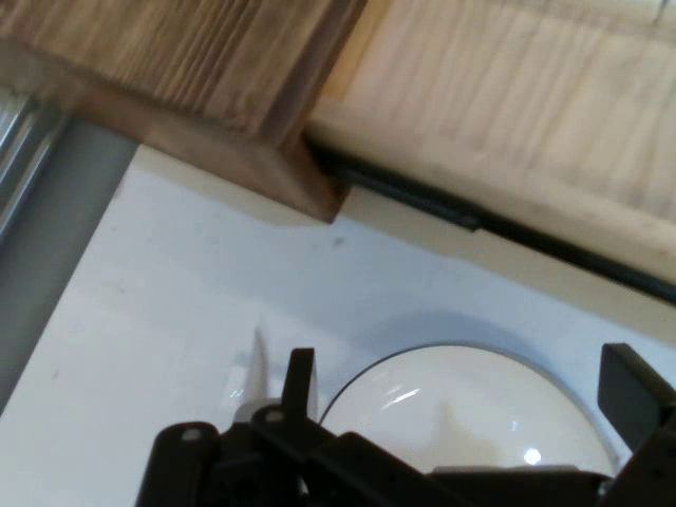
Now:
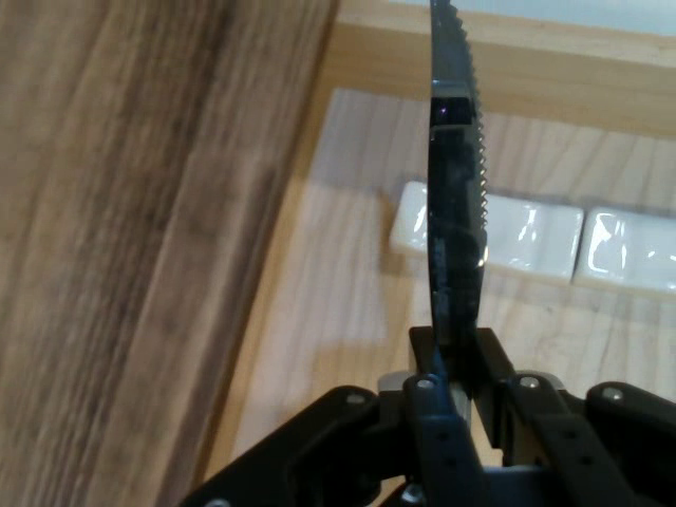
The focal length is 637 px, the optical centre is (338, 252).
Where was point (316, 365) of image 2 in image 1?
[421, 64]
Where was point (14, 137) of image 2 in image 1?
out of view
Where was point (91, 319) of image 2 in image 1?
out of view
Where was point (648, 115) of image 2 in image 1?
out of view
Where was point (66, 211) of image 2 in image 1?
out of view
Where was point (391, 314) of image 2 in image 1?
[497, 28]
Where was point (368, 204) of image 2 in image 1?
out of view
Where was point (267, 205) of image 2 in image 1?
out of view
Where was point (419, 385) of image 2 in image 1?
on the gripper
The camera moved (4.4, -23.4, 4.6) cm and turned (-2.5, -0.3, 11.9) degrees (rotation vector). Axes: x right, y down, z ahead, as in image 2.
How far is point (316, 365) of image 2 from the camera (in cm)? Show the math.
In image 1: (421, 64)
Lens distortion: small
Corrected for the turn = (421, 64) rotated by (2.5, 0.3, -11.9) degrees = (382, 20)
Parallax in y = 20 - 365 = -345 px
Pixels from centre = 20 - 252 = -232 px
Depth = (focal length · move down - pixels from centre · move ahead) / parallax = (637 · (-23.4) - (-232) · 4.6) / (-345) = (-14905.8 - (-1067.2)) / (-345) = -13838.6 / (-345) = 40.1 cm
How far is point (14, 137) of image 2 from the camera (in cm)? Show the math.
In image 1: out of view, so can't triangulate
Depth by eye ≈ 35.5 cm
